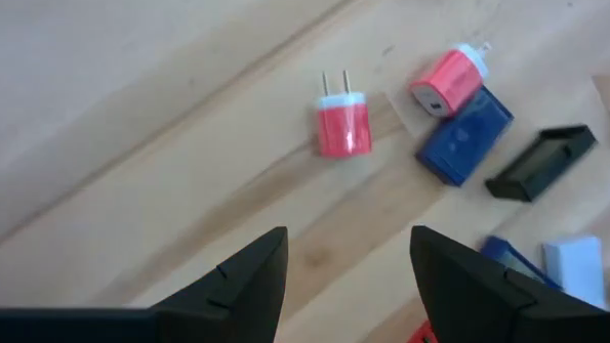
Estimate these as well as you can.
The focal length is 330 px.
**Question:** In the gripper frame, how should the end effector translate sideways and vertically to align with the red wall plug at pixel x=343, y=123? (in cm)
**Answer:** Right 0.2 cm and up 2.2 cm

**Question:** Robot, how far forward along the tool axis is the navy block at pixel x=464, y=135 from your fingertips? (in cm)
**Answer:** 10.8 cm

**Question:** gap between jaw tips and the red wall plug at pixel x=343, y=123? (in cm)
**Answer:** 8.9 cm

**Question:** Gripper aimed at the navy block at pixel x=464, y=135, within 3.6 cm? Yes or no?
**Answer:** No

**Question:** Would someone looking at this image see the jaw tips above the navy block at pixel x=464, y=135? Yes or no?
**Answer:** No

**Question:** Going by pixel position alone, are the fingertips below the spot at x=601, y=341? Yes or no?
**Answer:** No

